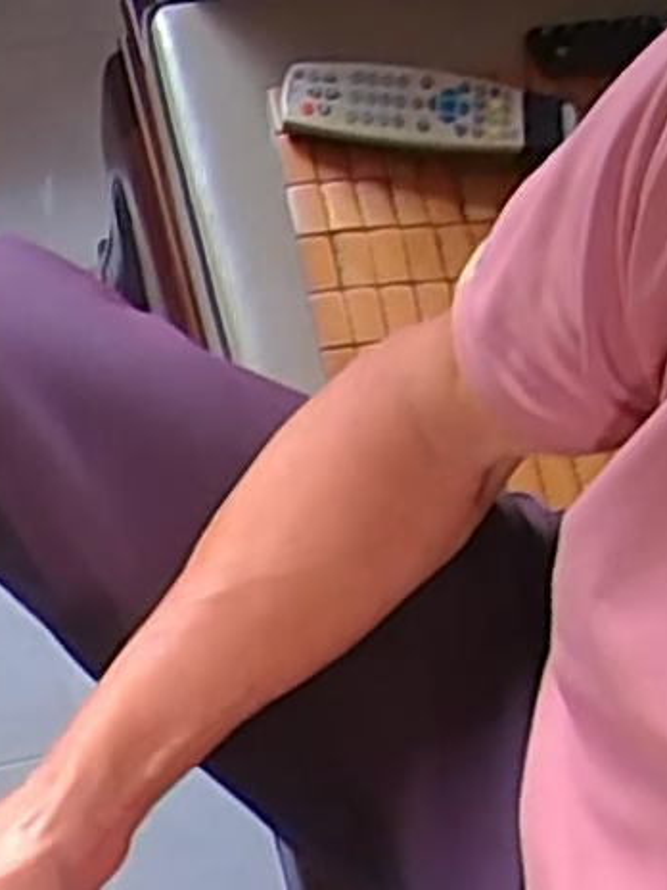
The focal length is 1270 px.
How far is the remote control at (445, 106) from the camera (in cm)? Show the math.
Edges: (279, 91), (576, 123)
Real size parallel to the image plane ≈ 19.0 cm
Size in the image = √((576 - 279)² + (123 - 91)²) = 299 px
Depth = focal length · real size / size in the image = 1270 · 19.0 / 299 = 80.7 cm
